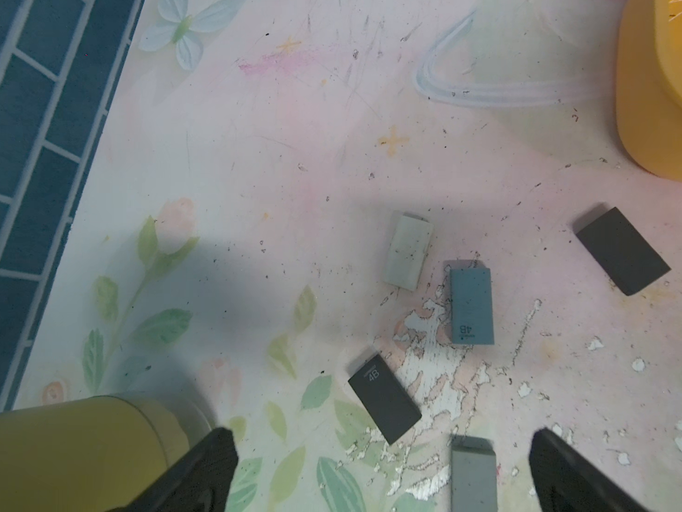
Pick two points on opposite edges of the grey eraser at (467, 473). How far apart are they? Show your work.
Physical span ≈ 2.5 cm
Opposite edges: (450, 473), (496, 473)
Span in the image = 496 − 450 = 46 px
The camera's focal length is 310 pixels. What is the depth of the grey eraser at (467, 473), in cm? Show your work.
Depth = focal length × physical span / span in the image = 310 × 2.5 / 46 = 16.8 cm
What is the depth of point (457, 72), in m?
0.237
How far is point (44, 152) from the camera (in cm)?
31.3
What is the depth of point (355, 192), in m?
0.233
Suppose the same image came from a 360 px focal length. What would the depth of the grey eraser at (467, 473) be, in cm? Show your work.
Depth = focal length × physical span / span in the image = 360 × 2.5 / 46 = 19.6 cm
